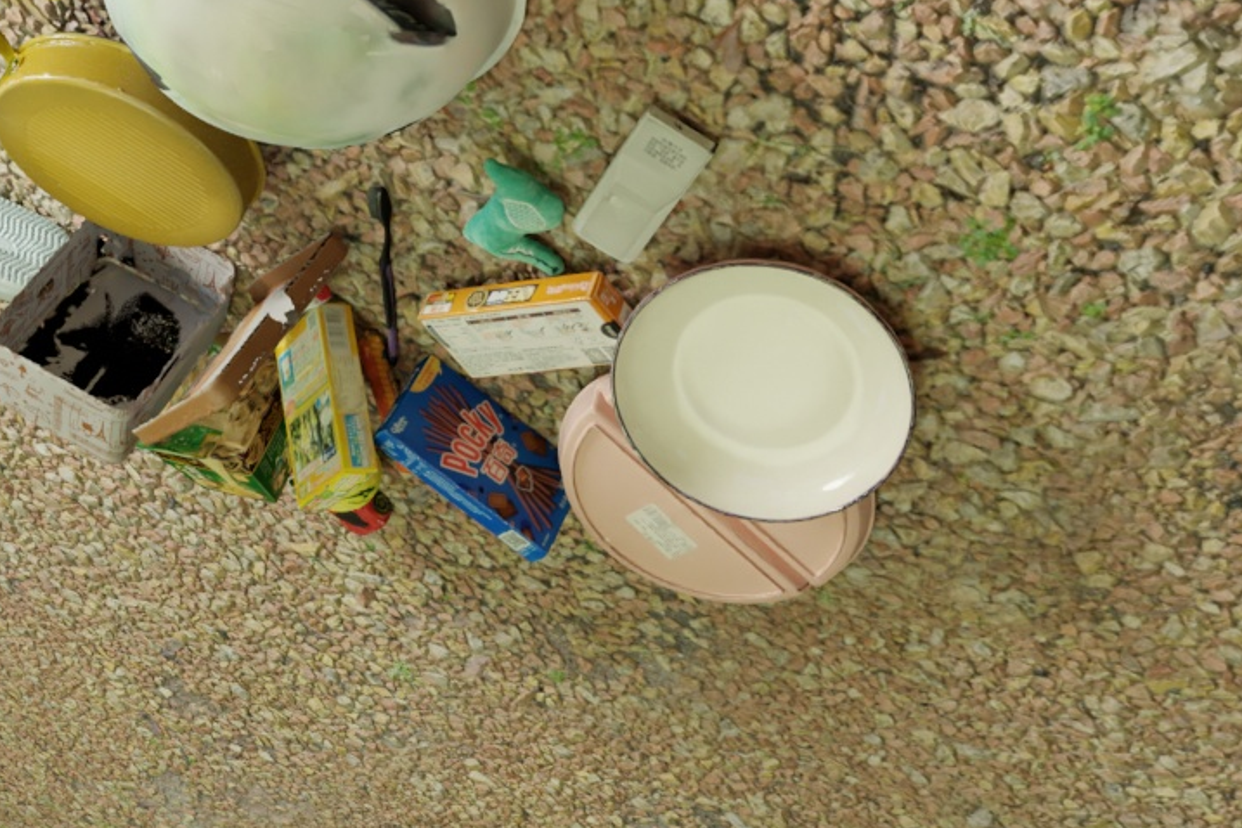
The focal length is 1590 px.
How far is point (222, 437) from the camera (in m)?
1.28
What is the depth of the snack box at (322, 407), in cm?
122.3
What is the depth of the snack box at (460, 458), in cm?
121.0
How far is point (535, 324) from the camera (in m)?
1.10
